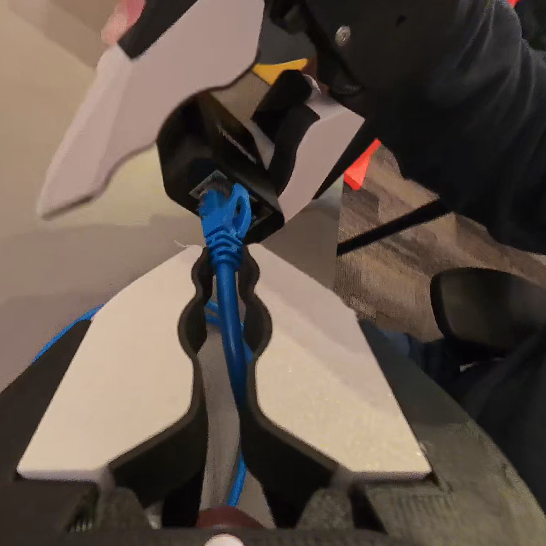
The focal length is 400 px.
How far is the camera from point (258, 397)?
75mm

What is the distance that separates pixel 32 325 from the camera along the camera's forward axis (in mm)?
227

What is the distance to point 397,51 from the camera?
0.498 feet

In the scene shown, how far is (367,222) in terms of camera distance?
1.64 m

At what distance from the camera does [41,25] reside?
29.8 cm

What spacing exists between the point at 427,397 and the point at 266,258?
0.06 m

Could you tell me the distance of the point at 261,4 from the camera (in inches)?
4.72

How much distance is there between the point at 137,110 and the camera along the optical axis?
0.394ft

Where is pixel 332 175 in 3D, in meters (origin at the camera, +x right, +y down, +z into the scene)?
(0.024, -0.043, 0.184)

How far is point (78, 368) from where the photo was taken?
7.6 centimetres

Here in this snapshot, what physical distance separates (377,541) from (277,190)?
0.465 feet

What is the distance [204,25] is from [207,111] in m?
0.03

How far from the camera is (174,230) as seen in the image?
0.31 meters

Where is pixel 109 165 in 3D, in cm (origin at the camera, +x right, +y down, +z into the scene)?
(-5.4, -3.5, 12.6)

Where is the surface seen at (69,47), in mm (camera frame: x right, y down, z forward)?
(-163, -178, 306)
